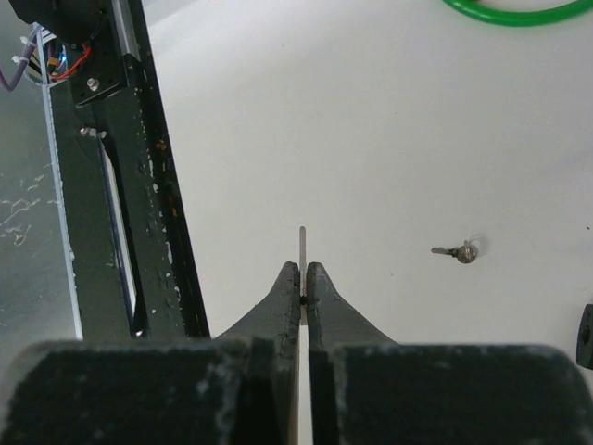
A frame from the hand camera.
[INFO] camera range to point <592, 74>: 321 mm
[INFO] depth at point <234, 199>: 399 mm
[INFO] point <242, 323> camera depth: 92 mm
